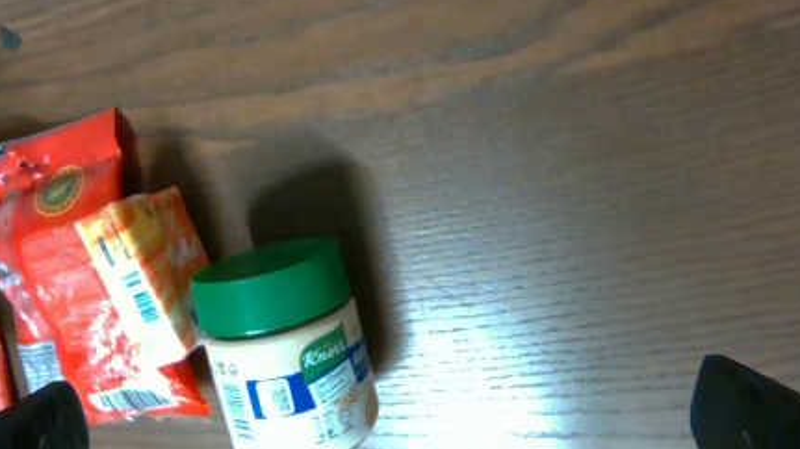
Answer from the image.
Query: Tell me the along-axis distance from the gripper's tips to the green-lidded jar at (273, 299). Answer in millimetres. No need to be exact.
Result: 123 mm.
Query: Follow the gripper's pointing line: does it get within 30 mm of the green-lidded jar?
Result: No.
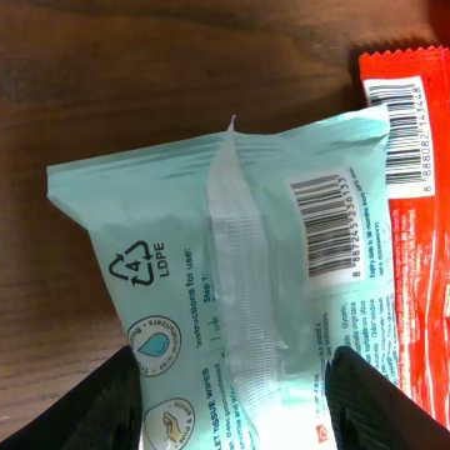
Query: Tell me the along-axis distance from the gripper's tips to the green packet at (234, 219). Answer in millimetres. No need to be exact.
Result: 12 mm.
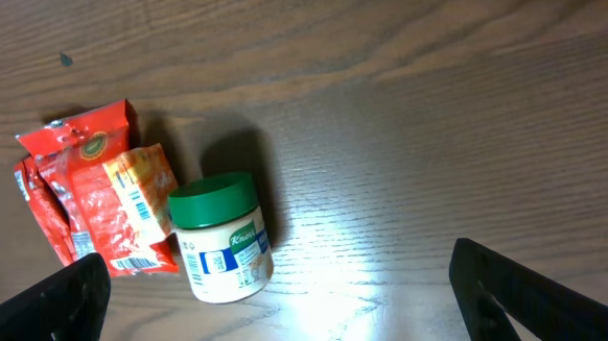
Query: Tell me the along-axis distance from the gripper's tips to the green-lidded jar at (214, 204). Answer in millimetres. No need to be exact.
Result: 124 mm.
